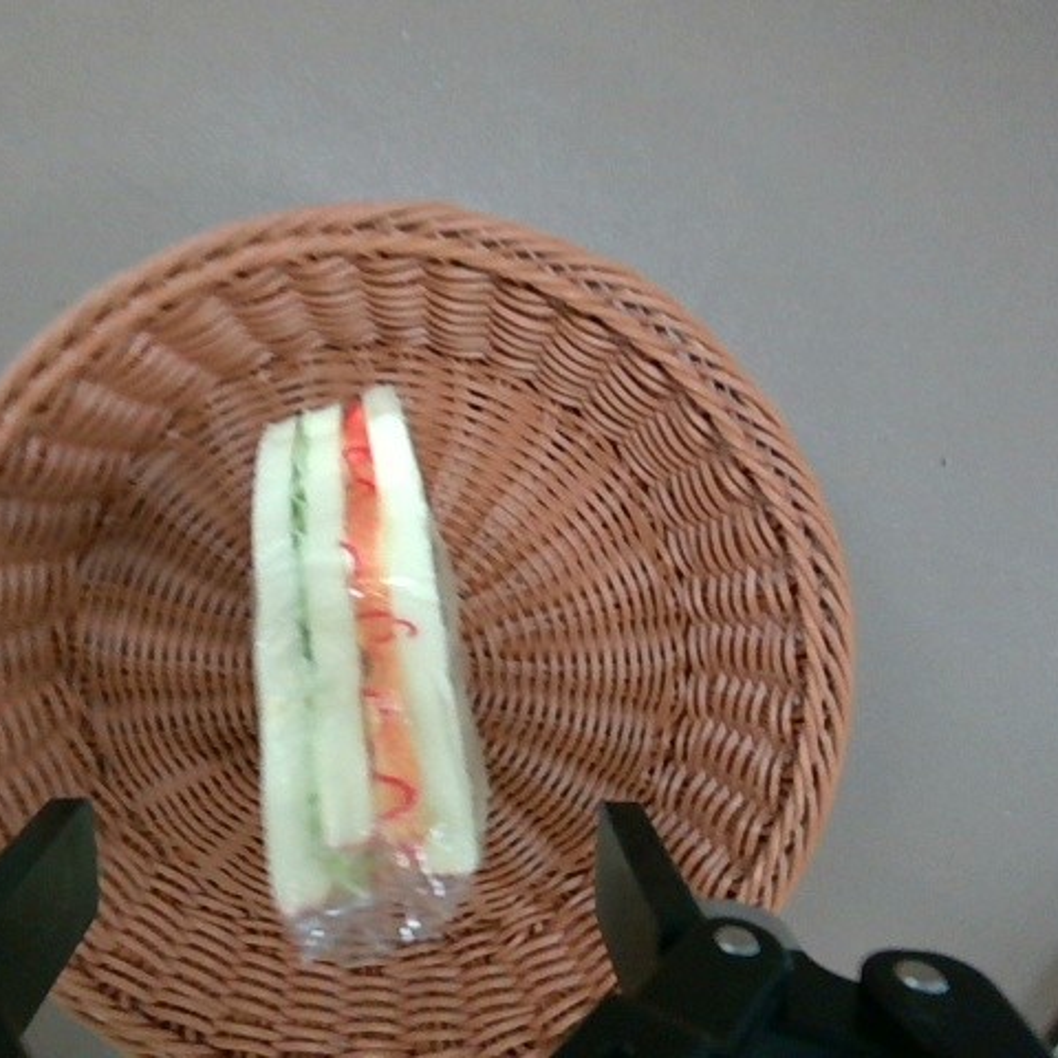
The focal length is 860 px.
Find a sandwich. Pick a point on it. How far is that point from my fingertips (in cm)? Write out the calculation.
Where the fingertips would meet: at (352, 814), depth ~ 16.3 cm
Sandwich: at (360, 660), depth ~ 21.6 cm
Ahead = object depth - fingertip depth = 21.6 - 16.3 = 5.3 cm
Right of the fingertips ~ -0.2 cm
Down from the fingertips ~ -2.2 cm
Distance = sqrt(ahead**2 + right**2 + down**2) = sqrt(5.3**2 + (-0.2)**2 + (-2.2)**2) = 5.7 cm
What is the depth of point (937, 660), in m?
0.32
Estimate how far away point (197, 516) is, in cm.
29.5
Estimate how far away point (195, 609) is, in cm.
29.9
